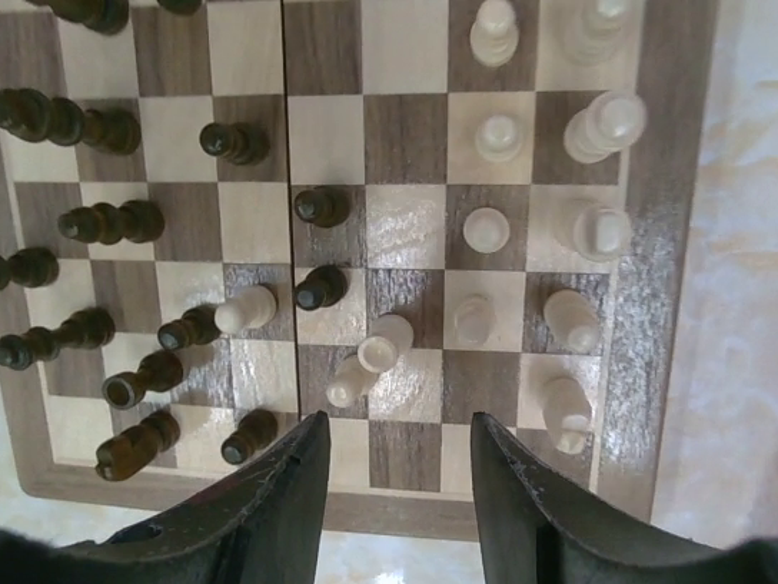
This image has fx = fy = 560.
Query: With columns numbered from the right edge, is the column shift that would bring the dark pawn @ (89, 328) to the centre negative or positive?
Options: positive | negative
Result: negative
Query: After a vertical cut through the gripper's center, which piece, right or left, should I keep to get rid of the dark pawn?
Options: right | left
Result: right
